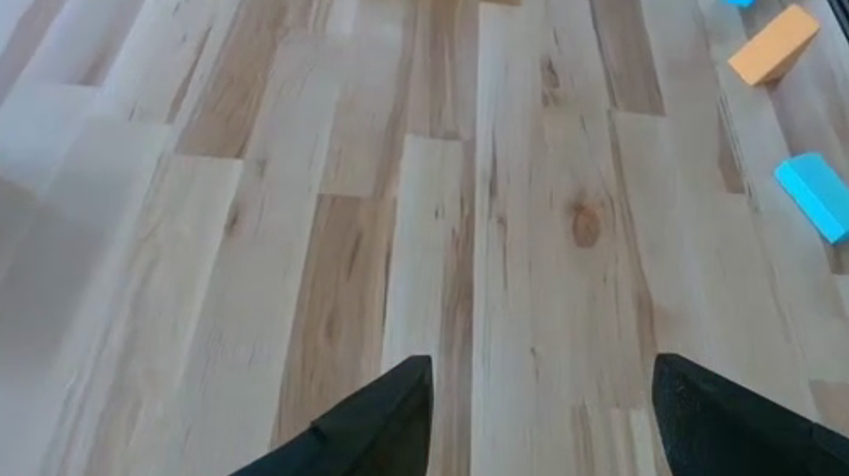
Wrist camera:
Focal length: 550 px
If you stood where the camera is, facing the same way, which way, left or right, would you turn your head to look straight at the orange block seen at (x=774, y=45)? Right
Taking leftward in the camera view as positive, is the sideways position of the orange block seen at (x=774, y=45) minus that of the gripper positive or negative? Negative
